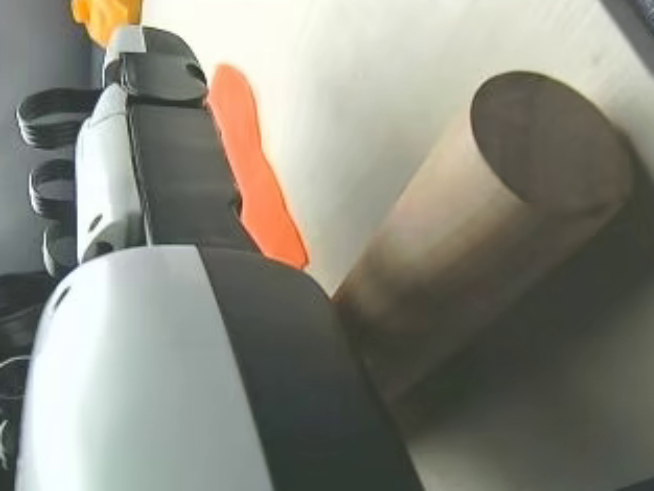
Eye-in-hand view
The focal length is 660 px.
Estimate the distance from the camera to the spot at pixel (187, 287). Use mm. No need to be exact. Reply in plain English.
Estimated at 76 mm.
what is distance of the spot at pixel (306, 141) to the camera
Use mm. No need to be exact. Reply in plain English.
The camera is 184 mm from the spot at pixel (306, 141).
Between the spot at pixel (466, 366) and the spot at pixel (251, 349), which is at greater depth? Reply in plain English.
That's the spot at pixel (466, 366).
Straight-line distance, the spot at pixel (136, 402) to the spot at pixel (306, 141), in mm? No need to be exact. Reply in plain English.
It comes to 129 mm.
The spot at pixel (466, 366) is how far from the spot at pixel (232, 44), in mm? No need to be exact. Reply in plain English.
Somewhere around 125 mm.
